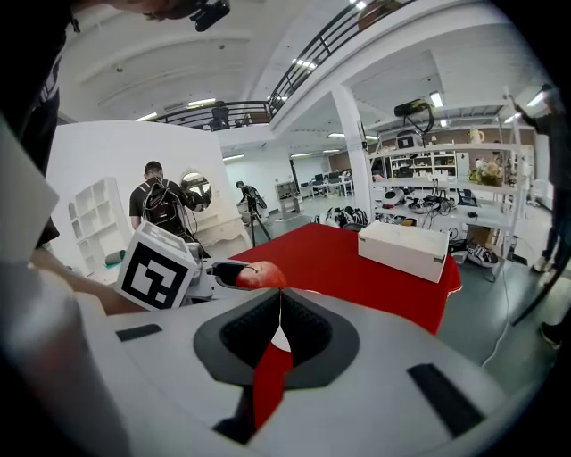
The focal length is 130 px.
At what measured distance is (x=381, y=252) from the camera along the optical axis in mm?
320

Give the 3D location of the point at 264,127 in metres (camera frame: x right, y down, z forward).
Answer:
(-0.561, -2.762, 3.348)

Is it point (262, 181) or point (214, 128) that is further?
point (262, 181)

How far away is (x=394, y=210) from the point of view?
5.395 ft

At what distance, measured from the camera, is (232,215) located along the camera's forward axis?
1.876 metres

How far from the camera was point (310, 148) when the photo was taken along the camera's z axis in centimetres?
498.9

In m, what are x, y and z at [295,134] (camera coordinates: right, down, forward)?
(0.384, -2.979, 3.995)

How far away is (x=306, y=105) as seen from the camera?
7.045ft

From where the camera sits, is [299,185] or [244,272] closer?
[244,272]

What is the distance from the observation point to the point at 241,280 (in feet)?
0.614

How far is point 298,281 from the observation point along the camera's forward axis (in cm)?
37.4

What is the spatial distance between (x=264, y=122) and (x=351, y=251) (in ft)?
14.945

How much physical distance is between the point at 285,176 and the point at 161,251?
5407mm

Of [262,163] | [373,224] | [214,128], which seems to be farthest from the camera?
[262,163]

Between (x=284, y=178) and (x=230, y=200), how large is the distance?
11.661 feet

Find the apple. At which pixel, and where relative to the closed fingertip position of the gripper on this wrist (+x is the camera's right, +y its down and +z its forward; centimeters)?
(256,277), offset (-3.4, 2.5, 8.1)

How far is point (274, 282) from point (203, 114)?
15.675ft

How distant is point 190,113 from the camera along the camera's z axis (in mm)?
2691
